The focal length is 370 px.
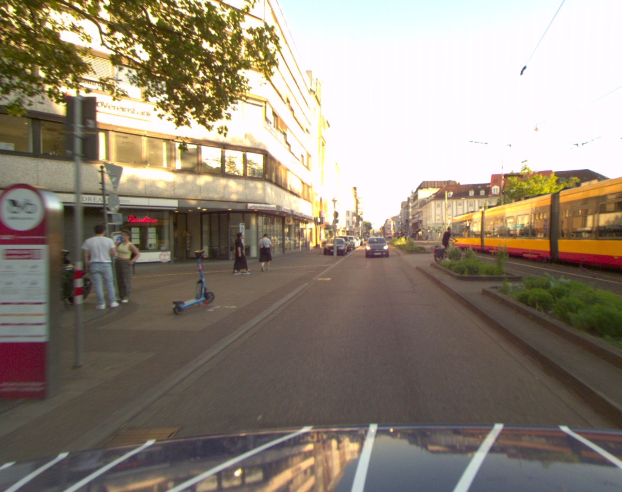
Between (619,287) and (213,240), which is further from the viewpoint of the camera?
(213,240)

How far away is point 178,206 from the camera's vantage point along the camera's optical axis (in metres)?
20.5

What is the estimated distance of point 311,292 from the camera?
11352 mm

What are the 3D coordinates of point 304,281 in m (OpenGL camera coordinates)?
(-0.13, -1.35, -14.34)

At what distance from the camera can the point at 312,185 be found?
39.2m

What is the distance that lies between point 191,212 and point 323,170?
27.8 m

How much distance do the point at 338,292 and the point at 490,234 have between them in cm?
1817

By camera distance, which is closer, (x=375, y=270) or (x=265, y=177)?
(x=375, y=270)

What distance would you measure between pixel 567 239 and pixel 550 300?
407 inches

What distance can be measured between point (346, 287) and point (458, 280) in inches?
142

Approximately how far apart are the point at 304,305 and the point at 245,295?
239 cm

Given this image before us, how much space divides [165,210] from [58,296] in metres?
16.9

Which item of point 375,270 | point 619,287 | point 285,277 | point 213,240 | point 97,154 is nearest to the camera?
point 619,287

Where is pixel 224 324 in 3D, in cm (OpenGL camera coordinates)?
(-157, -151, -760)

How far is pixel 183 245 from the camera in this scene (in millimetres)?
25435

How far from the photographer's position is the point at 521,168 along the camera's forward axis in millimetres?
41209

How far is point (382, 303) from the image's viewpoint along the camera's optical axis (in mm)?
8905

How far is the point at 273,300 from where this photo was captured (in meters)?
10.1

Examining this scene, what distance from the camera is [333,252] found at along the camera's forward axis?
2971cm

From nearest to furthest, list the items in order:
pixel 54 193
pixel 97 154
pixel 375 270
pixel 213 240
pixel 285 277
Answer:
1. pixel 285 277
2. pixel 375 270
3. pixel 54 193
4. pixel 97 154
5. pixel 213 240

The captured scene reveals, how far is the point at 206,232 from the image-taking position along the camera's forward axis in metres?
25.2

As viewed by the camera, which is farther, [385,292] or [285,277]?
[285,277]

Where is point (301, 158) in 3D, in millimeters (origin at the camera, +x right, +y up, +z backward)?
(-565, 8003, -34426)
